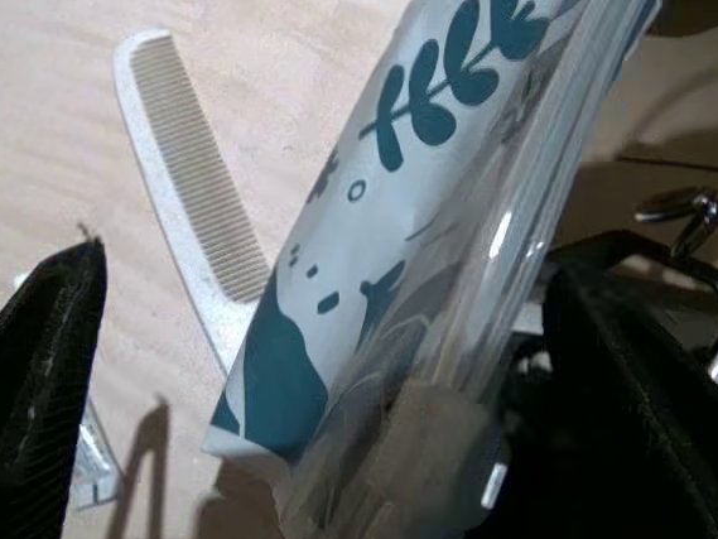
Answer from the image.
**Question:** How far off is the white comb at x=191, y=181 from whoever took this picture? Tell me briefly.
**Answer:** It's about 27cm away.

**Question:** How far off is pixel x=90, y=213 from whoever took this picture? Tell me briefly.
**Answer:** It's about 26cm away.

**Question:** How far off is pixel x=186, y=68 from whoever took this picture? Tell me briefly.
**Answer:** It's about 28cm away.

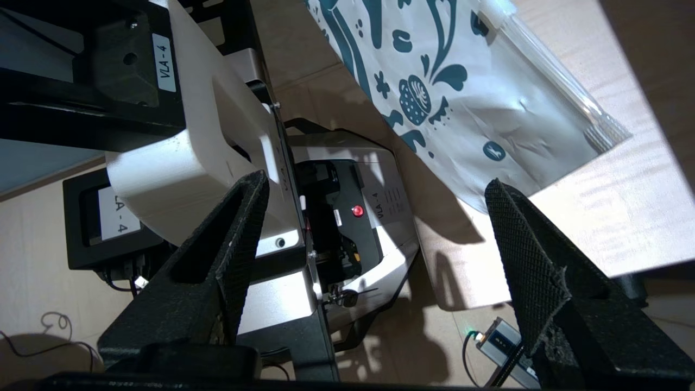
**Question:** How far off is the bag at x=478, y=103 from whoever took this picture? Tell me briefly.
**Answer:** It's about 15cm away.

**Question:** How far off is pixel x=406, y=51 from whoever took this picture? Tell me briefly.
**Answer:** It's about 18cm away.

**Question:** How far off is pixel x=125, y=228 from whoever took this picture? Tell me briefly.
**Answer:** It's about 42cm away.

